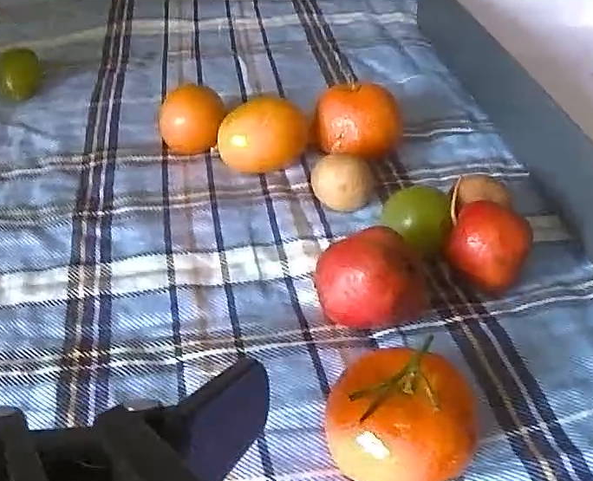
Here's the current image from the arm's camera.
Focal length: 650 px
What's the distance to the surface at (333, 162) from the camera position (centimeters)?
25.0 cm.

Which is farther from the spot the photo was taken from, the surface at (520, 359) or the surface at (341, 419)?
The surface at (520, 359).

What margin of depth does the surface at (108, 150) have over the surface at (121, 272) (centimeters)?
5.9 cm.

what is distance of the surface at (529, 477) to the camera
Answer in centimeters.
15.8 cm.

Say the depth of the surface at (140, 241). Answer in centimeters.
24.5 cm.

Not the pixel distance, the real one: how far is the surface at (140, 241) from the surface at (121, 272) (centimeters)?
1.7 cm.

